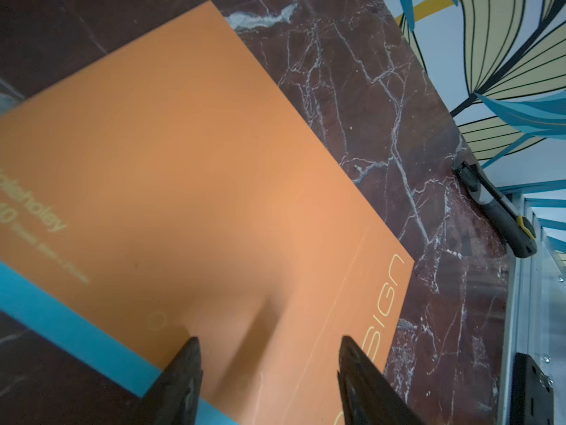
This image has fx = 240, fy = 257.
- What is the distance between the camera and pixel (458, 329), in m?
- Pixel (458, 329) sits about 0.222 meters away.
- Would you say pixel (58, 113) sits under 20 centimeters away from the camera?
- yes
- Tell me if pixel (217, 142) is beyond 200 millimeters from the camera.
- no
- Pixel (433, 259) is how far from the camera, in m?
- 0.218 meters, roughly.
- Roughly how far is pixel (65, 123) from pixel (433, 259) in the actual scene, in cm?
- Around 26.2 centimeters, point to point.
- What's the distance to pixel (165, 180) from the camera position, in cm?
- Roughly 10.2 centimeters from the viewpoint.
